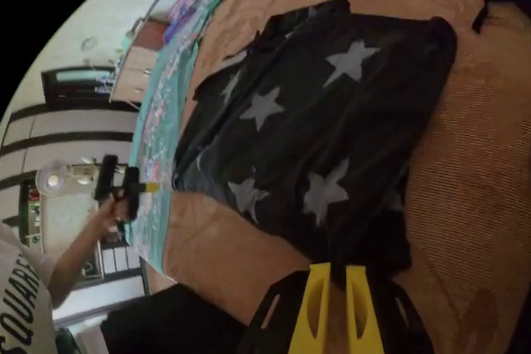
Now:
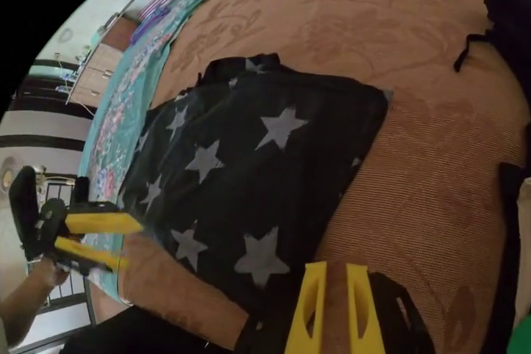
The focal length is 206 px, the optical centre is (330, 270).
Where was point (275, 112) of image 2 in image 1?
moved
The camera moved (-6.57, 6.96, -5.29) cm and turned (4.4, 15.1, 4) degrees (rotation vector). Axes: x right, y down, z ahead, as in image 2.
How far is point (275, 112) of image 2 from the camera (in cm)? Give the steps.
Same point in image 1: it moved, so can't triangulate
Depth by eye ≈ 29.6 cm
